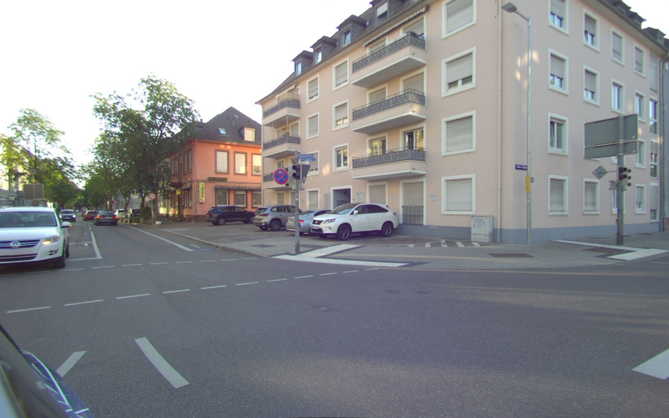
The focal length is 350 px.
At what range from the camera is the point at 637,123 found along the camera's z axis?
13632mm

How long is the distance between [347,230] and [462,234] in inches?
201

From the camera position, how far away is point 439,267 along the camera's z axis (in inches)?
372

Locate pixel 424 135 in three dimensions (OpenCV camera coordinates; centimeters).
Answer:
(466, -346, 1703)

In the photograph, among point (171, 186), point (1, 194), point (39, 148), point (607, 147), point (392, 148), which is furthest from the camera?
point (1, 194)

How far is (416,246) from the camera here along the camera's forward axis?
43.3 feet

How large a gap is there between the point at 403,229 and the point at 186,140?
921 inches

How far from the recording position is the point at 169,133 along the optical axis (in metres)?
32.7

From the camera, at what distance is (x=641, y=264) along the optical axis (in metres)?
9.32

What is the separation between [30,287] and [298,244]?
9.22m

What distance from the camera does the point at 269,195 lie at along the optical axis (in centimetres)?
3135

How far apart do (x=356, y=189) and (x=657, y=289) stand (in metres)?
15.7

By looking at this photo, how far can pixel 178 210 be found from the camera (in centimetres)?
4025

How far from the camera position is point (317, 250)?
12856 mm

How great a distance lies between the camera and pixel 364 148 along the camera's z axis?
68.0ft

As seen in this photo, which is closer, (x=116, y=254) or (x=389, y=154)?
(x=116, y=254)

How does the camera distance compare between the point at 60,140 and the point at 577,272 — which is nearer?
the point at 577,272

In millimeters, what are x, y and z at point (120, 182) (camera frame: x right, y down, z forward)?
(-28303, -3329, 47207)

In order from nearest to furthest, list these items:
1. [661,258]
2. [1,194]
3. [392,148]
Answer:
[661,258]
[392,148]
[1,194]

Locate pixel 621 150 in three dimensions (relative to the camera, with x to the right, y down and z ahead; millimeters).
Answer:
(11633, -2211, 13847)

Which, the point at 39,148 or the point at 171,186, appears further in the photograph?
the point at 39,148

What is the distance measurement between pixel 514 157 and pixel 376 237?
6979 mm

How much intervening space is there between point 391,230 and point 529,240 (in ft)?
20.2
